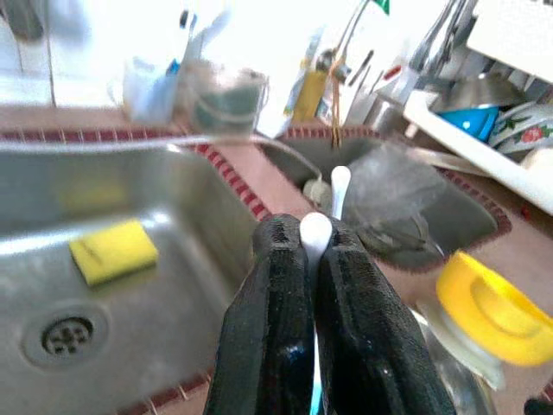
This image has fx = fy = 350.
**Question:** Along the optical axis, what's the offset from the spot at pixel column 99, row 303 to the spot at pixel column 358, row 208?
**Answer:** ~0.240m

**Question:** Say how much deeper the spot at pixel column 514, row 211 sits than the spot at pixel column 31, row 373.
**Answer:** ~0.301m

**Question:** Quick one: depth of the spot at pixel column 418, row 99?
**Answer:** ~0.761m

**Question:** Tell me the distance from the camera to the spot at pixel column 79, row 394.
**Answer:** ~0.358m

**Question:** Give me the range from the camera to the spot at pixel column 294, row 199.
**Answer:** ~0.454m

